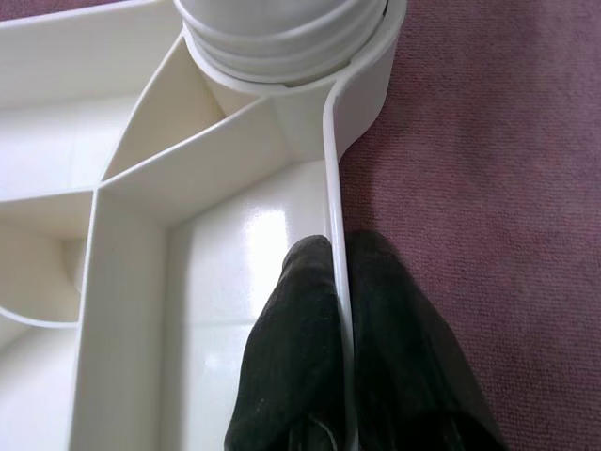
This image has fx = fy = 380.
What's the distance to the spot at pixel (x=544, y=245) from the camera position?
103 millimeters
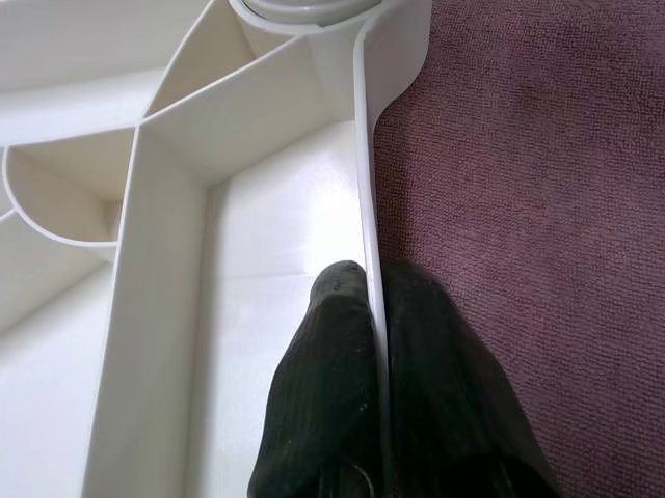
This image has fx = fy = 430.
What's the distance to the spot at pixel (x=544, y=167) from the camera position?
118 millimeters
